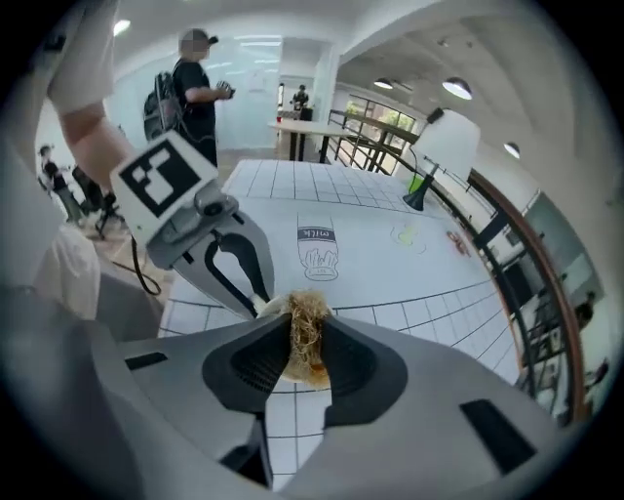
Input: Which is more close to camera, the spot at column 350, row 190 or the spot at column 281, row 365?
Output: the spot at column 281, row 365
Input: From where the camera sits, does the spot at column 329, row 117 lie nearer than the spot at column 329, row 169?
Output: no
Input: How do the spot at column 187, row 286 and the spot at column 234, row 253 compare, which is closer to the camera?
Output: the spot at column 234, row 253
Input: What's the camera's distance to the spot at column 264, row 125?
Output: 2.504 meters
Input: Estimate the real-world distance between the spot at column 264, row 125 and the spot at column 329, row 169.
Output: 3.072 meters
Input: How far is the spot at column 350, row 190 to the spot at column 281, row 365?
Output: 0.516 meters
